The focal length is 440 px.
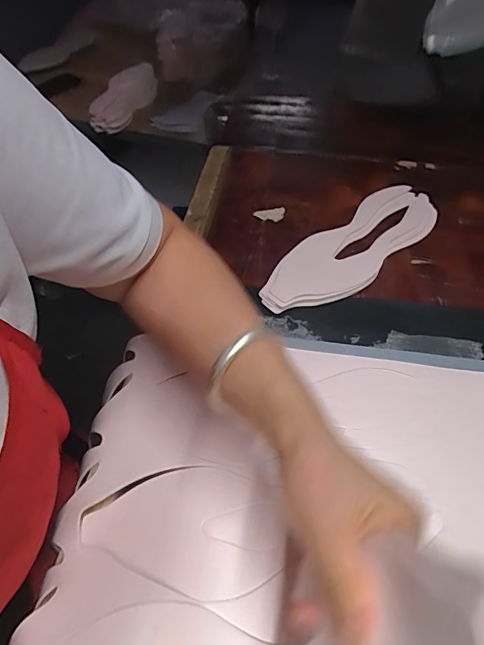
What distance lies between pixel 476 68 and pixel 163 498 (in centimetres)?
86.9

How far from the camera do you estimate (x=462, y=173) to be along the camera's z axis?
673mm

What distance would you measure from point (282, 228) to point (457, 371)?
29.1cm

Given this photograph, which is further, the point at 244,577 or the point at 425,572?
the point at 244,577

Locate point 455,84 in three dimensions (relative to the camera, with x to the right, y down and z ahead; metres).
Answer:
(0.421, -0.469, 0.864)

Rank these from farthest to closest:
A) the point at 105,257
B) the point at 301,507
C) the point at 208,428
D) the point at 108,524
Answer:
the point at 208,428 → the point at 108,524 → the point at 105,257 → the point at 301,507

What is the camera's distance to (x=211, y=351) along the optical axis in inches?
12.32

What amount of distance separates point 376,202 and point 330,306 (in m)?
0.21

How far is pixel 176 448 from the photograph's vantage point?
0.40 m

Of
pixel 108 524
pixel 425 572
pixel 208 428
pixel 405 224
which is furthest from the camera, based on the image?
pixel 405 224

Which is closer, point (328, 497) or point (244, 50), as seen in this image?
point (328, 497)

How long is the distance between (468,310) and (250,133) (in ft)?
1.64

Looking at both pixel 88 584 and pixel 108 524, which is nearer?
pixel 88 584

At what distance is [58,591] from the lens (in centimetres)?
32.8

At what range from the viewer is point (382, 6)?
2.882 feet

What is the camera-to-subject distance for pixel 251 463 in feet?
1.27

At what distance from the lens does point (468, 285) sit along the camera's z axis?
542mm

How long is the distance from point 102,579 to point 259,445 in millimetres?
159

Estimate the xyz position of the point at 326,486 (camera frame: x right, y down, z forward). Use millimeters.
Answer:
(46, 89, 238)

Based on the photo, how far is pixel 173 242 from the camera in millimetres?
346

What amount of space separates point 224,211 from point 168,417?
0.33 metres

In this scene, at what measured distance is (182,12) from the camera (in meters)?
1.10

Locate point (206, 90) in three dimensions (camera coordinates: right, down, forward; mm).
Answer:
(-92, -606, 1147)
